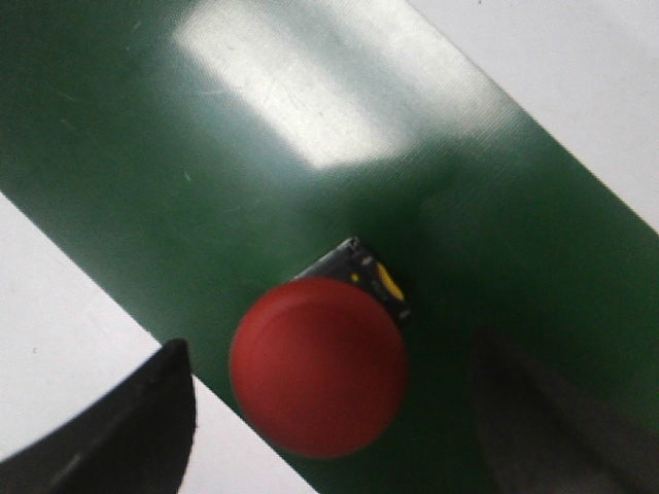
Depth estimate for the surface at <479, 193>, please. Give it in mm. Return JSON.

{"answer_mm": 173}

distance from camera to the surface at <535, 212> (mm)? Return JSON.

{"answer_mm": 171}

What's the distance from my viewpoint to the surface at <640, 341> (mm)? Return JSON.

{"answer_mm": 172}

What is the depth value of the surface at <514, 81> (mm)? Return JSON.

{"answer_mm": 236}

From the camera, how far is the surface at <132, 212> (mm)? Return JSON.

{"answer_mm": 186}

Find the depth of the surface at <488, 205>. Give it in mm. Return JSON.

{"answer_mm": 173}

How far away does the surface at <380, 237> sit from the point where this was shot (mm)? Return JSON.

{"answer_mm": 178}

